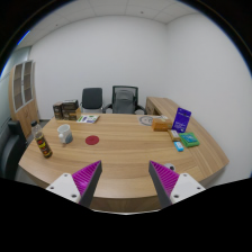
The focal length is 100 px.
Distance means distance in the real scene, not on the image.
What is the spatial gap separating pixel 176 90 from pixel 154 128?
45.41 inches

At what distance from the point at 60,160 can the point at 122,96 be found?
125.1cm

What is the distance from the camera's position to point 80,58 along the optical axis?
4.644ft

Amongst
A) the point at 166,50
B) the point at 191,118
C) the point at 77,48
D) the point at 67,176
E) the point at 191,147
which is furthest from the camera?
the point at 166,50

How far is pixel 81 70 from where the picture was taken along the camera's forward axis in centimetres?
155.5

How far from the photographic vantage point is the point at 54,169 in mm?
359

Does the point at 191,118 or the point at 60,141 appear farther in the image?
the point at 191,118

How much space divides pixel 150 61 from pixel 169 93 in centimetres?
74.6

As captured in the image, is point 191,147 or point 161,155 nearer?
point 161,155

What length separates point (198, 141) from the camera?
601 mm

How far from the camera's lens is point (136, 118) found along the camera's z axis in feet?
2.908

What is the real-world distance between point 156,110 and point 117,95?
644mm

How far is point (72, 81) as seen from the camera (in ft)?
5.389

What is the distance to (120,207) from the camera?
1.307 ft

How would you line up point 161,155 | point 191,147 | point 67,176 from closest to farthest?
point 67,176
point 161,155
point 191,147

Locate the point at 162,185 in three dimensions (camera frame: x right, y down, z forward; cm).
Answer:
(3.6, 5.9, 8.0)

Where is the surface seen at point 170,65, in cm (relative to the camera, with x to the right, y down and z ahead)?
(83.9, -114.3, 148.5)

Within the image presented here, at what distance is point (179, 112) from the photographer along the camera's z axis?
2.296ft

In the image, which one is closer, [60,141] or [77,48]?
[60,141]

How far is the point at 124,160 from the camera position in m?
0.483

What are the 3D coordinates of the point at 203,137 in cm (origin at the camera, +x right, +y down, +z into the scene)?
(69.5, 11.2, 68.3)

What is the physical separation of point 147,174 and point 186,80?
54.20 inches

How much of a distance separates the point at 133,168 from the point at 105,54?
6.199 feet
